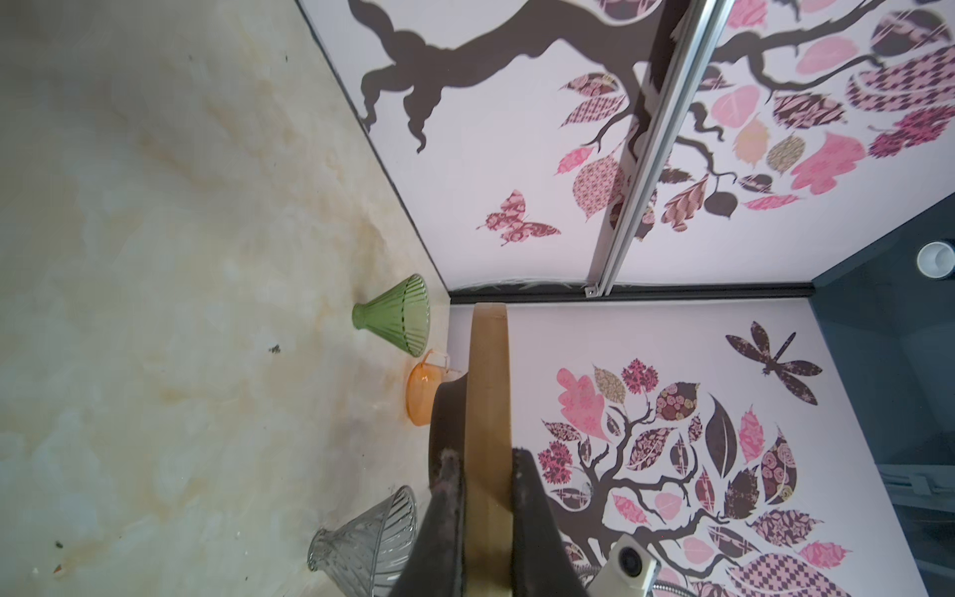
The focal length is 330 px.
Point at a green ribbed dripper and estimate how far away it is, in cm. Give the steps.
Pixel: (396, 316)
Endpoints: (384, 338), (415, 274)
Size in the image = sqrt((415 - 384)^2 + (338 - 274)^2) = 71 px
Physical size ≈ 8.2 cm
Distance = focal length * physical size / size in the image = 330 * 8.2 / 71 = 38.1 cm
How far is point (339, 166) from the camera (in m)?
0.392
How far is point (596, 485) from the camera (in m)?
0.755
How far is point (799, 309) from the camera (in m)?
0.848
